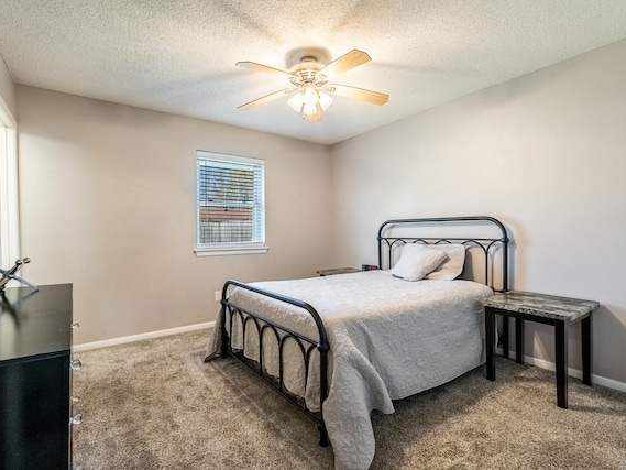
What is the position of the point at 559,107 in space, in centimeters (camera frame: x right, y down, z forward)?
(190, -98, 255)

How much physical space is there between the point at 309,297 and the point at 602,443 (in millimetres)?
1746

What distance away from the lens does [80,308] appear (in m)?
3.09

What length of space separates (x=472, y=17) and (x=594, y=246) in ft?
5.91

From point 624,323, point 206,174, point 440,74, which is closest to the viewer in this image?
point 624,323

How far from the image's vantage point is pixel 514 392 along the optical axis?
2.25 m

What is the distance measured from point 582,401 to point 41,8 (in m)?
4.08

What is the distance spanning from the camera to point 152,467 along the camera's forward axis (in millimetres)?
1575

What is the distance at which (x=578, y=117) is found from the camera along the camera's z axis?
8.07 feet

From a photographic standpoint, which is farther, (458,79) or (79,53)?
(458,79)

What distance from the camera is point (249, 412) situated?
2029 mm

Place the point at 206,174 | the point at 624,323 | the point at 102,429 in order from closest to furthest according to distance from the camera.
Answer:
the point at 102,429
the point at 624,323
the point at 206,174

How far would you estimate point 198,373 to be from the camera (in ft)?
8.42

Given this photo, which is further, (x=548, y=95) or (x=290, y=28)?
(x=548, y=95)

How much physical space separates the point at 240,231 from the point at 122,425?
251 cm

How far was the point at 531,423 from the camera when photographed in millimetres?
1886

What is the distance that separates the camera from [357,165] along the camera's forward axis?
4.42 m

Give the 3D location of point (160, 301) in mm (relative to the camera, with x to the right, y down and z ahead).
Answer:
(-1624, 701, 3494)

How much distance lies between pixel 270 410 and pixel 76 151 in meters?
2.88

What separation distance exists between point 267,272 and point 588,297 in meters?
3.18

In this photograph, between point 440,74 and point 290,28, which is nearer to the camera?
point 290,28

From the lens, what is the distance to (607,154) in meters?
2.33

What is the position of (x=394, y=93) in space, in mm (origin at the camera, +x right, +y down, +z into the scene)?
(757, -1320, 3070)
